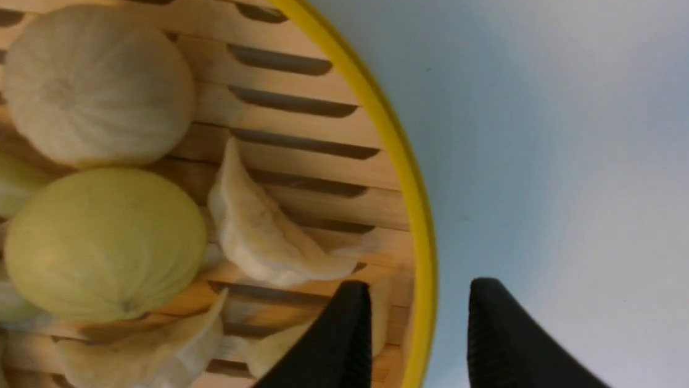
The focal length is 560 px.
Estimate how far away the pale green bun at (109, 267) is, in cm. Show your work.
Real size ≈ 4.6 cm
Endpoints: (93, 169), (118, 320)
Apparent size = √((118 - 93)² + (320 - 169)²) = 153 px
Distance = focal length × real size / apparent size = 560 × 4.6 / 153 = 16.8 cm
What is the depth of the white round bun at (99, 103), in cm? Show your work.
Real size ≈ 4.7 cm
Endpoints: (99, 5), (99, 165)
Apparent size = 165 - 5 = 160 px
Distance = focal length × real size / apparent size = 560 × 4.7 / 160 = 16.4 cm
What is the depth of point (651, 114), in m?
0.220
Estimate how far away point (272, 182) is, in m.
0.199
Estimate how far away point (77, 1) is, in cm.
18.7
